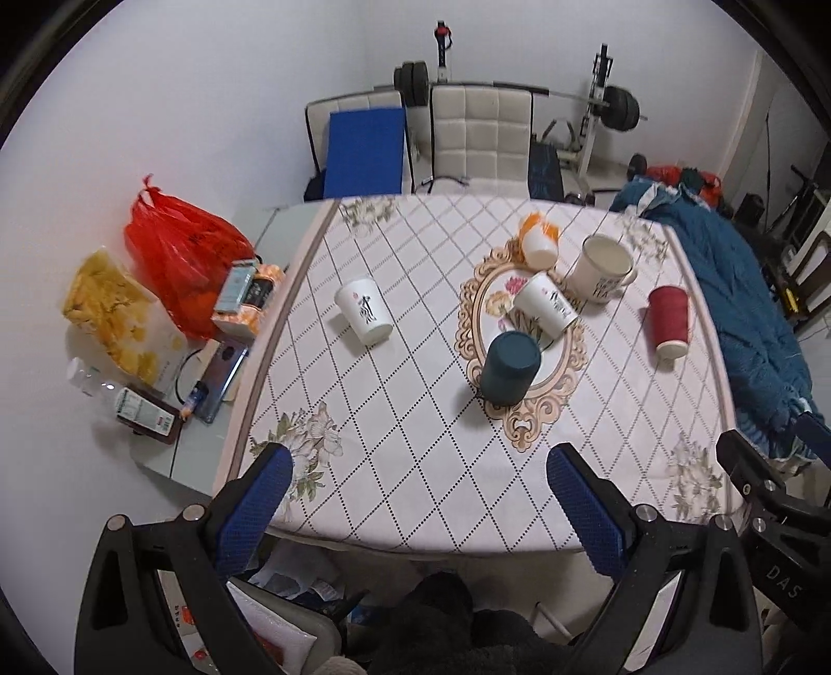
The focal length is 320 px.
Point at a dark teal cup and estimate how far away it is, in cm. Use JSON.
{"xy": [510, 367], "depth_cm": 34.3}
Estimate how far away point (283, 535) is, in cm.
40.1
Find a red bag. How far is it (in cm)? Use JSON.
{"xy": [182, 255], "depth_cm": 44.7}
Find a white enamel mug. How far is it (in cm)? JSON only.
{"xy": [603, 268], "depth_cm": 42.5}
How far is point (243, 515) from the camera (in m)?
0.072
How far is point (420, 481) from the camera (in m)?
0.388
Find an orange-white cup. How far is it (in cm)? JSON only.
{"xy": [540, 242], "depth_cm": 48.7}
